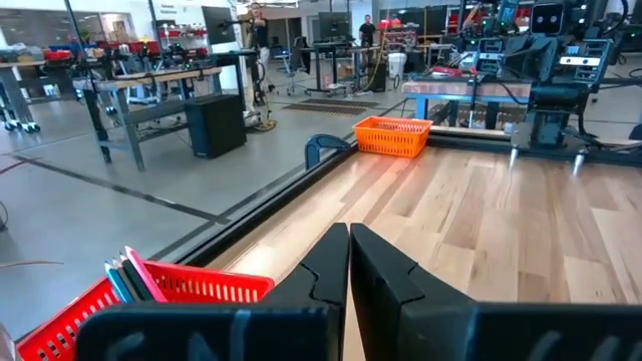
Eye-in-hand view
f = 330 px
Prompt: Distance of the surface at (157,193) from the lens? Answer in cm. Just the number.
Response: 260.2

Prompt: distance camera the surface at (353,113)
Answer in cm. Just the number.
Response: 475.9

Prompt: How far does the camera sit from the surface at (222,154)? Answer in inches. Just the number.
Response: 133.6

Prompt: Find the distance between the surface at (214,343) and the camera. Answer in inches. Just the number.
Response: 1.4

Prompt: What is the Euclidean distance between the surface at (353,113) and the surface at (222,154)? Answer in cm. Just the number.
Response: 215.3

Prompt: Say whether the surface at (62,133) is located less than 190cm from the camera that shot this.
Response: No.

